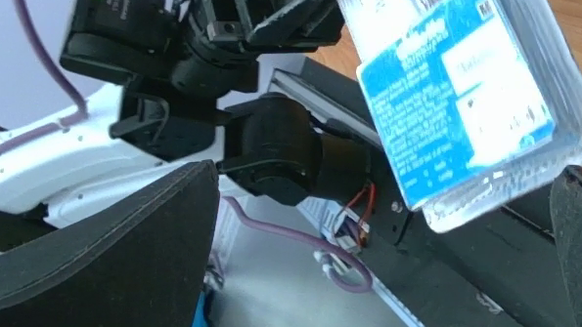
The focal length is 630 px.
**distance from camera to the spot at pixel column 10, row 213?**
approx. 60.2 cm

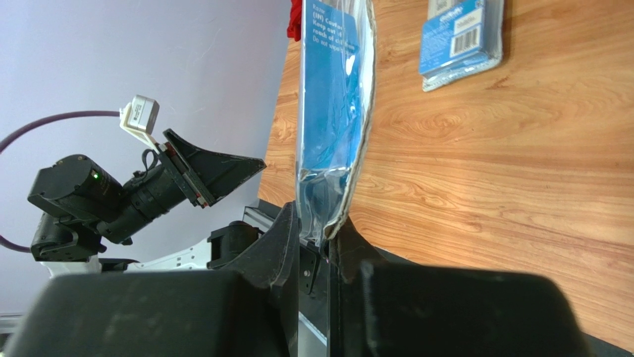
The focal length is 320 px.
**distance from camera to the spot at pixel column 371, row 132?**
approx. 48.0 cm

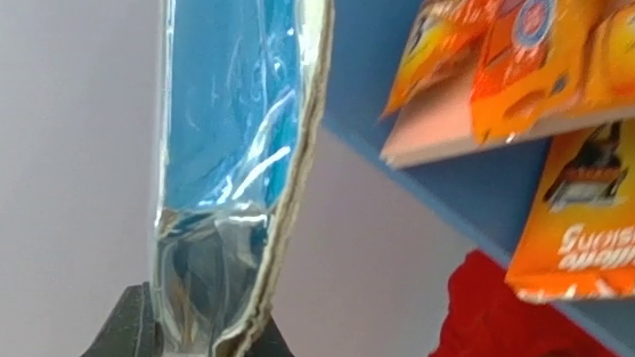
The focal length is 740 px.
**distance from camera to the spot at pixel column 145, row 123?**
approx. 80.3 cm

